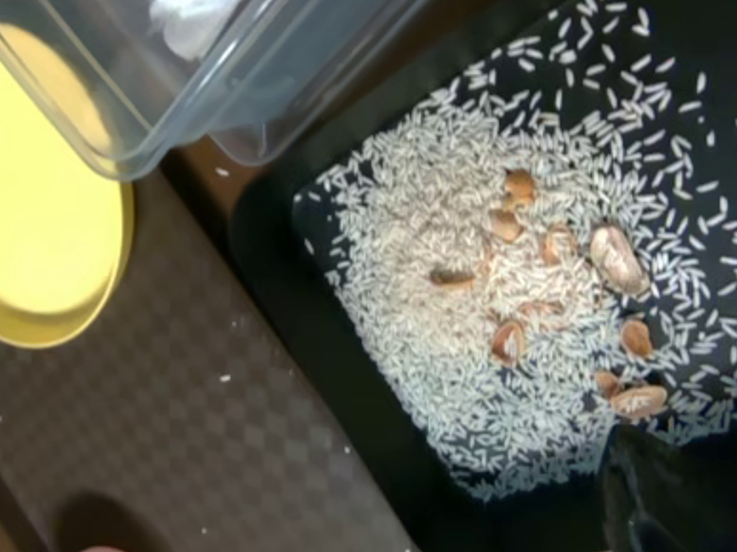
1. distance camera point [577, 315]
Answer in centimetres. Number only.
26
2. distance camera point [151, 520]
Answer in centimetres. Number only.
38
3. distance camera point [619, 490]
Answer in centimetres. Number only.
9
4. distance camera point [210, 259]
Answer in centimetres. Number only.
31
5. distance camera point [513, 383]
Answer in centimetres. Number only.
27
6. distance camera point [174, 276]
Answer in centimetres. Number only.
32
